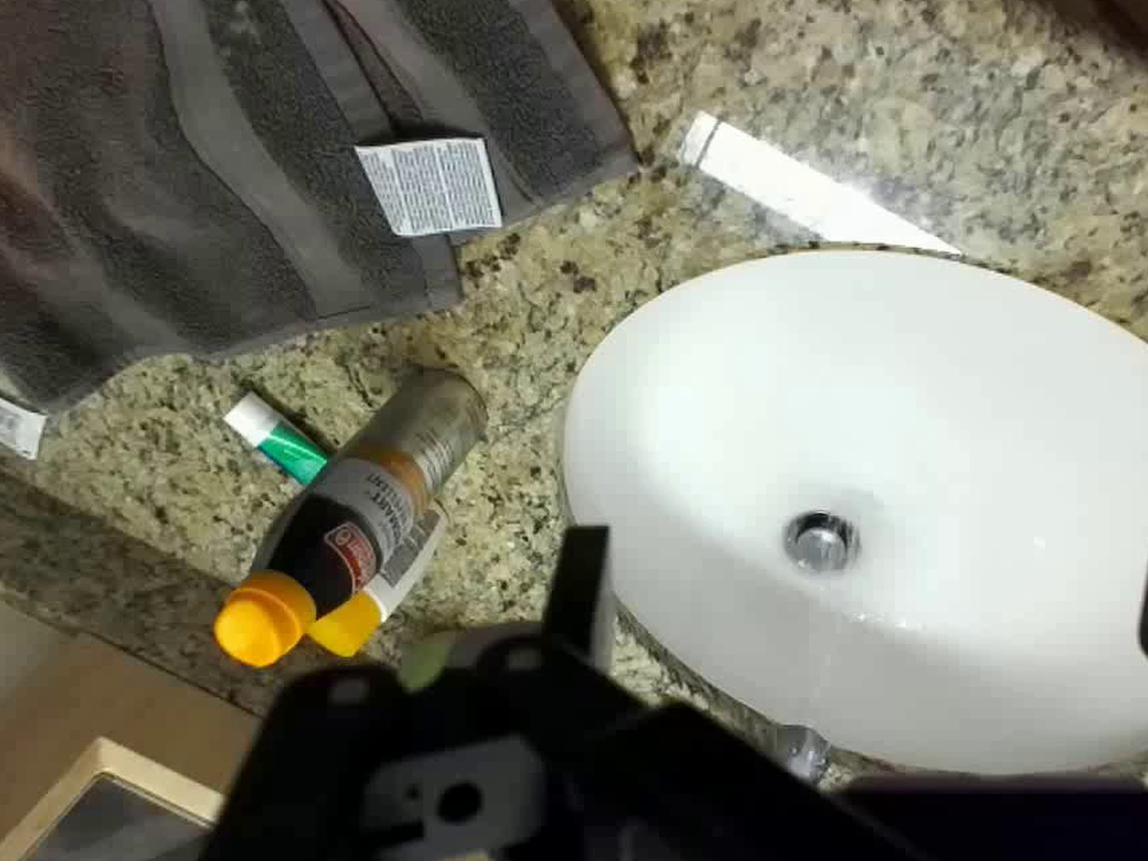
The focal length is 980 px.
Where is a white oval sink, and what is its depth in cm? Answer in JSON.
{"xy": [985, 402], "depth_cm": 50.4}
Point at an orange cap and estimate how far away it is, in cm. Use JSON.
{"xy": [261, 621], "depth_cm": 40.3}
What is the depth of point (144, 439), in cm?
62.9
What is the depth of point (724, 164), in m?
0.46
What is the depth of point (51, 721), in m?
0.57
